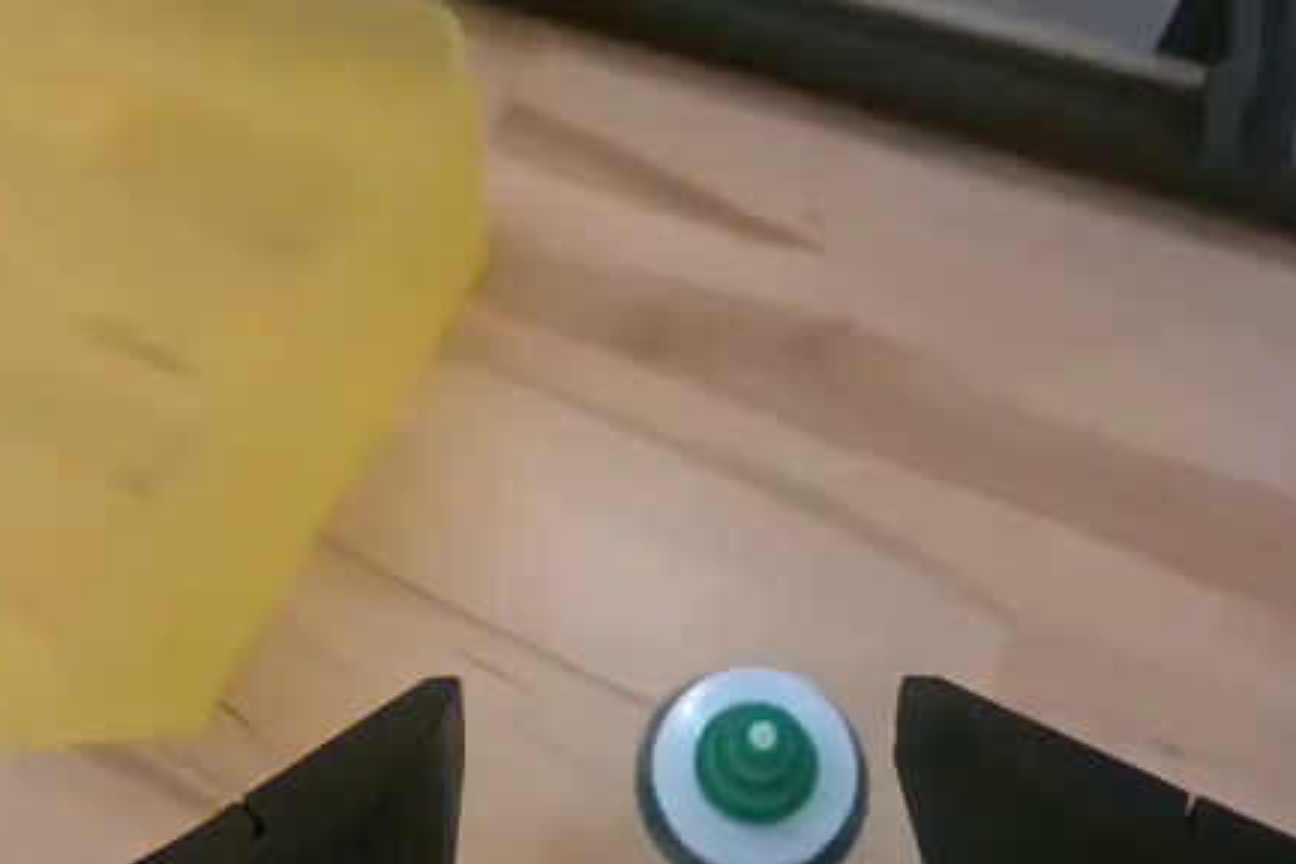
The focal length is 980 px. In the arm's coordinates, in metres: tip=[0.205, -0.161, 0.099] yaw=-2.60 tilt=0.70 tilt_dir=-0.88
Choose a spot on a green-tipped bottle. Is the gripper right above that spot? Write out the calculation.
Green-tipped bottle: at (751, 784)
Where the gripper would land: (699, 788)
Error right in the picture ~ 0.011 m
Error up in the picture ~ 0.001 m
Picture right, in the arm's axes = (cos(yaw), sin(yaw)) = (cos(-2.60), sin(-2.60)) = (-0.857, -0.516)
Picture up, in the arm's axes = (-sin(yaw), cos(yaw)) = (0.516, -0.857)
Move = error right * picture right + error up * picture up = 0.011 * (-0.857, -0.516) + 0.001 * (0.516, -0.857) = (-0.009, -0.007) m
Goal = tip + move = (0.205, -0.161) + (-0.009, -0.007) = (0.196, -0.168) m
Length of the move = sqrt((-0.009)**2 + (-0.007)**2) = 0.011 m
Lined up (within 0.02 m)? 0.011 < 0.02, so yes
